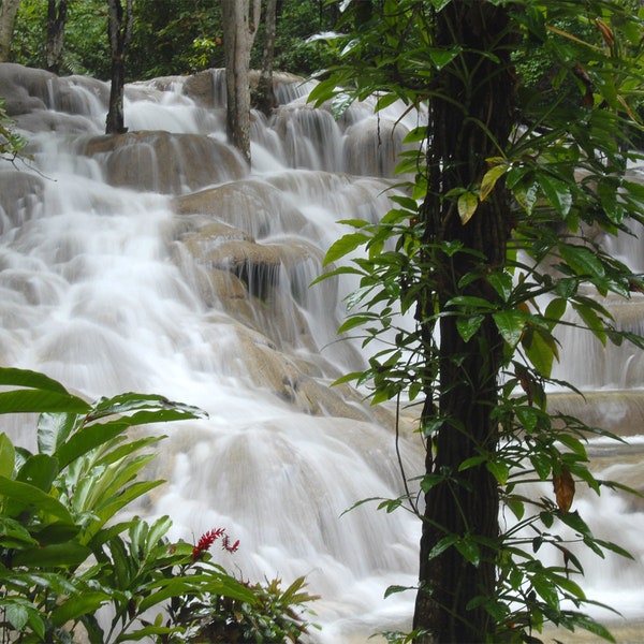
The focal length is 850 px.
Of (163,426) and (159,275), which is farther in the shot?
(159,275)

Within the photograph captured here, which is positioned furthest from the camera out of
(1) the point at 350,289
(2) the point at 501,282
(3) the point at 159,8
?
(3) the point at 159,8

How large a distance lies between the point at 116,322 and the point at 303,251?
105 inches

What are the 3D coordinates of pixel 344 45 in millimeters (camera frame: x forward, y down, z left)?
(1759, -569, -45)

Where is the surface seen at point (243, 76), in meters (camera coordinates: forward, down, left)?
(13.61, -3.91, 1.26)

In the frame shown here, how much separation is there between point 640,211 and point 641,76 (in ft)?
0.83

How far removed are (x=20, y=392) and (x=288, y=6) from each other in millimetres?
22603

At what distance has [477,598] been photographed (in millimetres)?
1547

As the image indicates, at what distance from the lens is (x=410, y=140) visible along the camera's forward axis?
6.83 ft

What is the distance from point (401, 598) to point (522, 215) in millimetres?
3402

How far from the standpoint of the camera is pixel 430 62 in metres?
1.61

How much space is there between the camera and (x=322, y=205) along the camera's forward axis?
38.7 feet

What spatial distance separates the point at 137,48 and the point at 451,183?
22.0 metres

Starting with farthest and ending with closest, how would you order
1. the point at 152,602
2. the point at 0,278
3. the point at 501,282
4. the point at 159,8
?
the point at 159,8 → the point at 0,278 → the point at 152,602 → the point at 501,282

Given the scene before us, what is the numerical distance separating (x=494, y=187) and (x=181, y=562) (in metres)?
1.31

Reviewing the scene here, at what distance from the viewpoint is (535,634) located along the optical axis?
385 centimetres

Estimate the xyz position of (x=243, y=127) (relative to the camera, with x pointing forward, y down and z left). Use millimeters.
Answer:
(13547, -3090, 1251)

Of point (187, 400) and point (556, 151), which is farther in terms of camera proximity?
point (187, 400)

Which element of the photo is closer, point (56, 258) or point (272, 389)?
point (272, 389)

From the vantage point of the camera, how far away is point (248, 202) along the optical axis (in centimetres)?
1068

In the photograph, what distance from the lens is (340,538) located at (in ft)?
16.2

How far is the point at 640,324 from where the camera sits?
9.30 m

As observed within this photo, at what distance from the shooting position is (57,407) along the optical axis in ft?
4.32
